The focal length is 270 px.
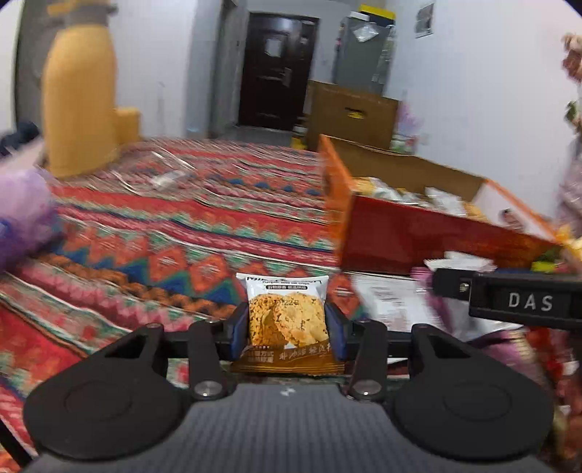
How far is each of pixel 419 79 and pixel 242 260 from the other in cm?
227.2

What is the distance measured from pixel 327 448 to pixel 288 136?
174.43 inches

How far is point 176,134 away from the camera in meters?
2.41

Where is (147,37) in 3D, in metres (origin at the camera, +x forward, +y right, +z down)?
(1.812, -1.381, -2.004)

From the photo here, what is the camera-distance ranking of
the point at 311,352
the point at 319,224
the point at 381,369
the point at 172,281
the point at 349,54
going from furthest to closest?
the point at 349,54 → the point at 319,224 → the point at 172,281 → the point at 311,352 → the point at 381,369

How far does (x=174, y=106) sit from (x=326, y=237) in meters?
2.65

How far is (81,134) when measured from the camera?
0.30m

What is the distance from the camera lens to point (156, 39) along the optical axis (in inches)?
72.33

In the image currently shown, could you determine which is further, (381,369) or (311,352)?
(311,352)

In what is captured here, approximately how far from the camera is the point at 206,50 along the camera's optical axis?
2.37 metres

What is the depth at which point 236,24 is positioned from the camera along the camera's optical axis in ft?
10.22

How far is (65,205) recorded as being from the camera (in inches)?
9.95

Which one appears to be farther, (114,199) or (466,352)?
(114,199)

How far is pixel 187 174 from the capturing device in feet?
1.20

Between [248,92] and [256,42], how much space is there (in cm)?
92.2

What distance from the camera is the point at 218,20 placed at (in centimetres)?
237.5

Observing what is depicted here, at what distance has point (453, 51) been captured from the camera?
118.4cm

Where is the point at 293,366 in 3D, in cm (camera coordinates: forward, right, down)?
(12.4, 0.2, 6.1)

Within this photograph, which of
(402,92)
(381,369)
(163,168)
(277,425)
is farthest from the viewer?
(402,92)

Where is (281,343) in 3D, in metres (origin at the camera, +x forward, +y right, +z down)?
(0.125, -0.004, 0.048)

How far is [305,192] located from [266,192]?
0.05m

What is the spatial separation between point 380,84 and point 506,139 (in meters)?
2.06

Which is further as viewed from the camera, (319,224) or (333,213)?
(319,224)
